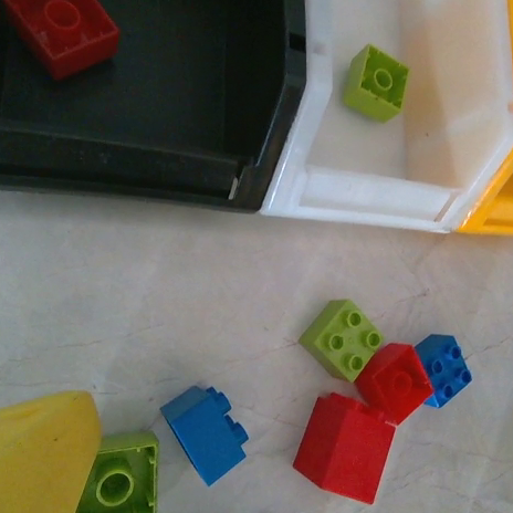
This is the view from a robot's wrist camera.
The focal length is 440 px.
How far is the black bin at <185, 93> in front of your fingers, counting only the direction they point? Answer in metres.
=> 0.168
Along the approach axis, how far is the red lego at <58, 23> ahead of the jaws? Answer in metres.
=> 0.138
Tell me the sideways offset of the green lego at <377, 81> relative to the end effector. Answer in metres.
=> right: 0.040
Which direction along the image's vertical axis must the gripper shift to point at the red lego at <58, 23>?
=> up
If I'm the end effector, what's the offset to the white bin at <450, 115> from my fingertips? Answer in metres.
=> right: 0.082; up: 0.031; forward: 0.197
Which side would I find the red lego at <58, 23> on relative to my fingers, left or right?
=> left
